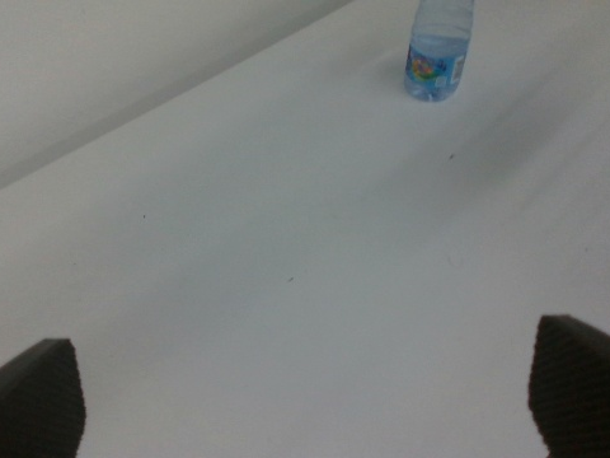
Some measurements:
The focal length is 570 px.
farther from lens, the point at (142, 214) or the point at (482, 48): The point at (482, 48)
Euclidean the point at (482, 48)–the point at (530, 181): 23.0 cm
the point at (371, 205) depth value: 55.9 cm
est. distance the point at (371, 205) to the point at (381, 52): 25.8 cm
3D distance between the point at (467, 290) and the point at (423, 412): 11.7 cm
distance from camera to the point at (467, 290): 49.6 cm
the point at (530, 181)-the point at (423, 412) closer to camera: The point at (423, 412)
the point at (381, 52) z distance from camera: 72.3 cm
